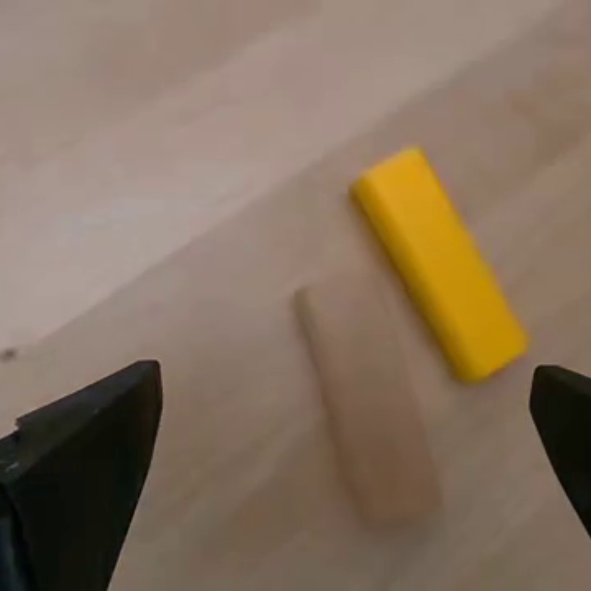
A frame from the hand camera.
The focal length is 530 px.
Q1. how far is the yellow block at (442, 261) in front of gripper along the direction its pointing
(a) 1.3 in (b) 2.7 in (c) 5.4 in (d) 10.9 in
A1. (b)

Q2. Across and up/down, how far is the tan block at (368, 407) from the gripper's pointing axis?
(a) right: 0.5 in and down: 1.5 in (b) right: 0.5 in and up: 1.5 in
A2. (a)

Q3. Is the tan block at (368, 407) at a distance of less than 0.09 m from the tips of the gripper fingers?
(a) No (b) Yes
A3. (b)

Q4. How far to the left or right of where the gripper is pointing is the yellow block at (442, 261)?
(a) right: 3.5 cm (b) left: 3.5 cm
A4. (a)

